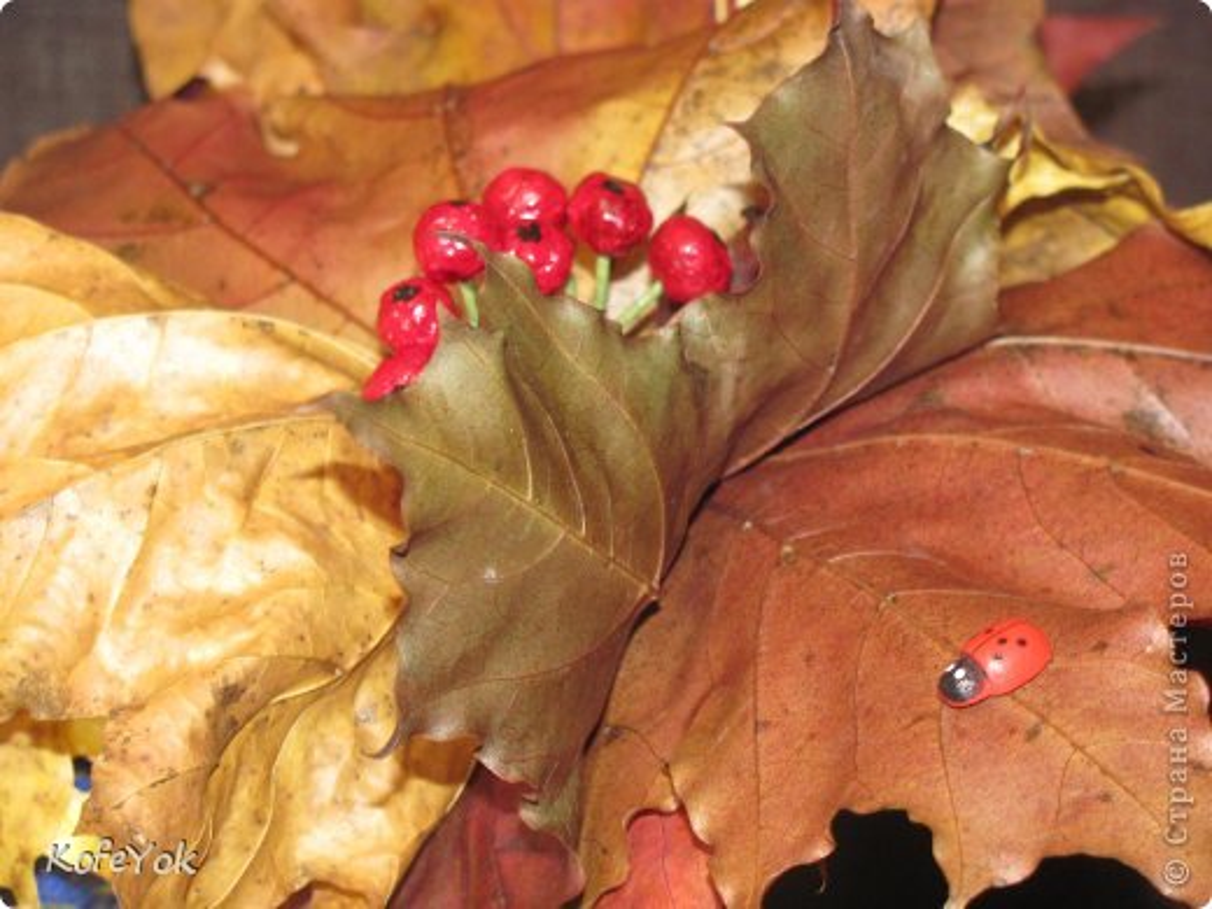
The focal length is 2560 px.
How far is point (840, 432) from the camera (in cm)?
31.4
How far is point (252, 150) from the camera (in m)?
0.35
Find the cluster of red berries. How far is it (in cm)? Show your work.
Pixel: (548, 257)
Endpoints: (381, 299), (698, 220)
Apparent span = √((698 − 381)² + (299 − 220)²) = 327 px
Actual span ≈ 3.9 cm
Depth = focal length × actual span ÷ apparent span = 2560 × 3.9 ÷ 327 = 30.5 cm
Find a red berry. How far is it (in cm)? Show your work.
Pixel: (688, 259)
Endpoints: (663, 224), (716, 292)
Apparent span = √((716 − 663)² + (292 − 224)²) = 86 px
Actual span ≈ 1.0 cm
Depth = focal length × actual span ÷ apparent span = 2560 × 1.0 ÷ 86 = 29.8 cm
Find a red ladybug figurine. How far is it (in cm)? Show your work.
Pixel: (996, 663)
Endpoints: (940, 695), (1045, 635)
Apparent span = √((1045 − 940)² + (695 − 635)²) = 121 px
Actual span ≈ 1.3 cm
Depth = focal length × actual span ÷ apparent span = 2560 × 1.3 ÷ 121 = 27.5 cm
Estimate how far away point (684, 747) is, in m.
0.29
